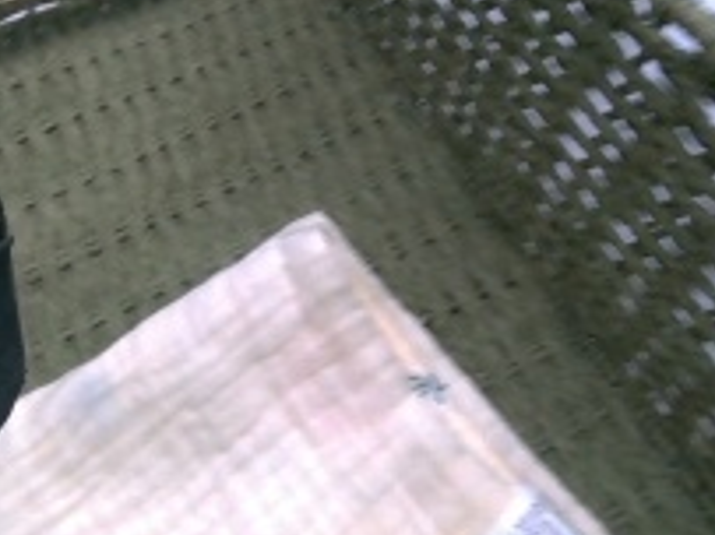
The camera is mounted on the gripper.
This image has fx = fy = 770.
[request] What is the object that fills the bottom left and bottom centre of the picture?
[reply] It is a pale piece of cloth with a stitched edge.
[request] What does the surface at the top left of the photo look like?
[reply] It is an olive-green surface with rows of small dark holes or gaps.
[request] Please report the distance between the lens and pixel (459, 466). [millimetres] No need to be exact.
[reply] 200 mm
[request] Need the closer of pixel (280, 205) and pixel (660, 403) to the camera.
[reply] pixel (660, 403)
[request] Distance of pixel (459, 466) relative to the cloth near (280, 494), in millimetres? No need to be exact.
[reply] 47 mm
[request] Quick sanity check: the cloth near (280, 494) more than 110 mm out from the camera? Answer yes or no.
[reply] yes
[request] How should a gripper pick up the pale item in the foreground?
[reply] It should gently pinch the fabric near its exposed corner and lift slowly.
